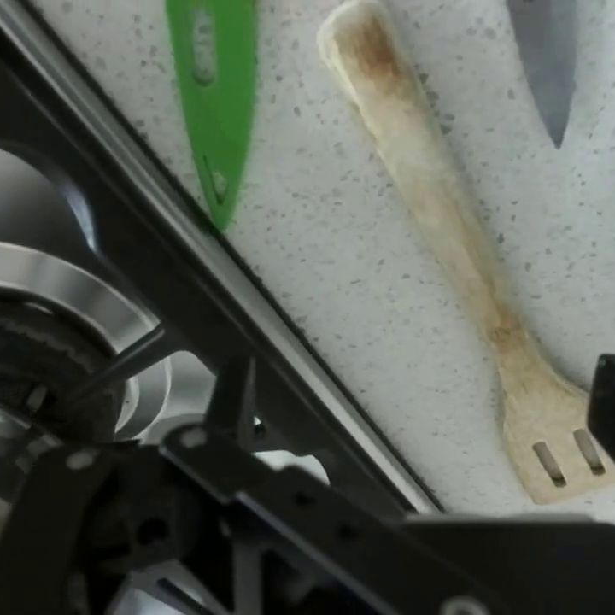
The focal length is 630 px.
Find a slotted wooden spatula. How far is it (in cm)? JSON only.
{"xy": [565, 466], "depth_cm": 33.2}
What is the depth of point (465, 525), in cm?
9.5
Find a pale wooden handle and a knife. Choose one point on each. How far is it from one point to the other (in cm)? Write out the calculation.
Pale wooden handle: pixel (360, 49), depth ≈ 19.8 cm
Knife: pixel (541, 26), depth ≈ 20.2 cm
Difference across the image ≈ 6.0 cm
Depth difference = 20.2 - 19.8 = 0.4 cm
Straight-line distance = √(difference across the image² + depth difference²) = √(6.0² + 0.4²) = 6.0 cm
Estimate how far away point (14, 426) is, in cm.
25.1
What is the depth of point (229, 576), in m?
0.103
